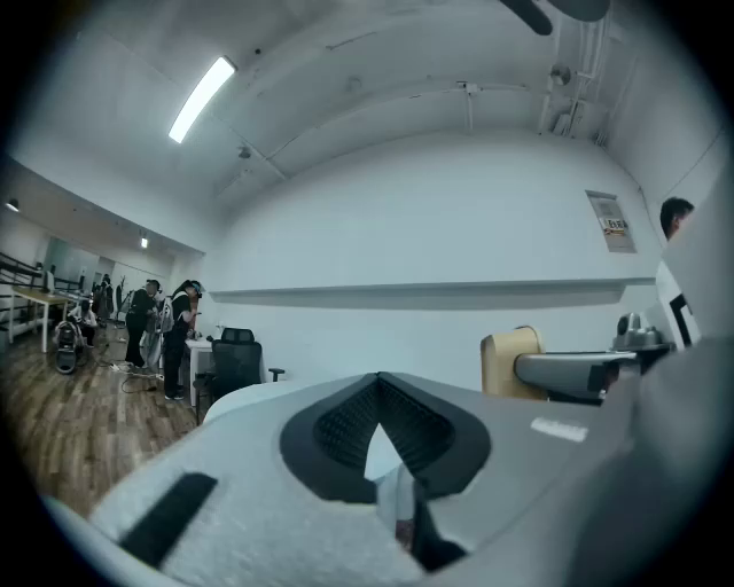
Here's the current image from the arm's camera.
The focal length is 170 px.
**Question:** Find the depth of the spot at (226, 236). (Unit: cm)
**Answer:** 229.2cm

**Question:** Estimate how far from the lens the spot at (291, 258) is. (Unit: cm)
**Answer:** 158.9cm

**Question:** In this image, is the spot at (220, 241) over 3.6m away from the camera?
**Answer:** no

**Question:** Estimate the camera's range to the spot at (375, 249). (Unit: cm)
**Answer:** 130.6cm

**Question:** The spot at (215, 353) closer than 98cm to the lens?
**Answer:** no

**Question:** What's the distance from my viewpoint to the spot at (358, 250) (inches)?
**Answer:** 53.3in

